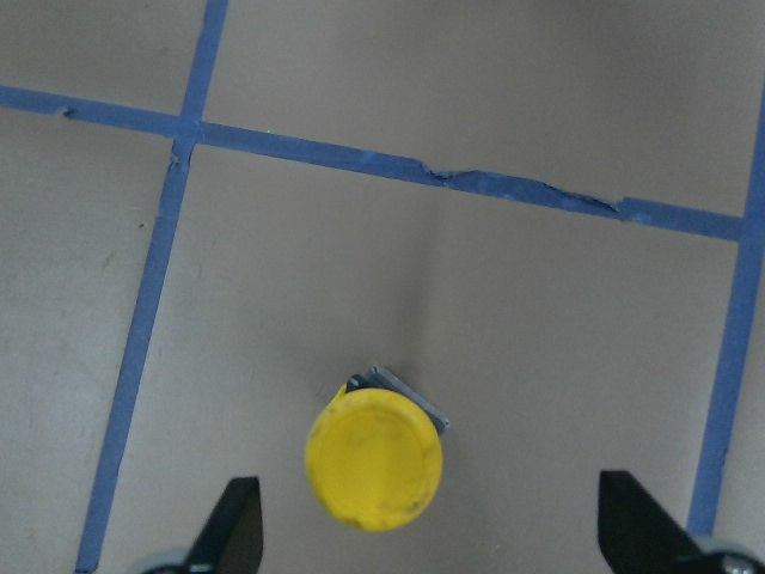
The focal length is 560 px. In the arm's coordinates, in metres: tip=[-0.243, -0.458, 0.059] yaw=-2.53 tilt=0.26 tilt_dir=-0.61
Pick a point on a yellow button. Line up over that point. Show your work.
Yellow button: pixel (373, 449)
Where the gripper would land: (426, 485)
Offset right in the picture ≈ -0.016 m
Offset up in the picture ≈ 0.011 m
Picture right, in the arm's axes = (cos(yaw), sin(yaw)) = (cos(-2.53), sin(-2.53)) = (-0.819, -0.574)
Picture up, in the arm's axes = (-sin(yaw), cos(yaw)) = (0.574, -0.819)
Move = offset right × picture right + offset up × picture up = -0.016 × (-0.819, -0.574) + 0.011 × (0.574, -0.819) = (0.019, 0.000) m
New position = tip + move = (-0.243, -0.458) + (0.019, 0.000) = (-0.224, -0.458) m
Length of the move = √(0.019² + 0.000²) = 0.019 m
Lined up before the move (within 0.02 m)? 0.019 < 0.02, so yes
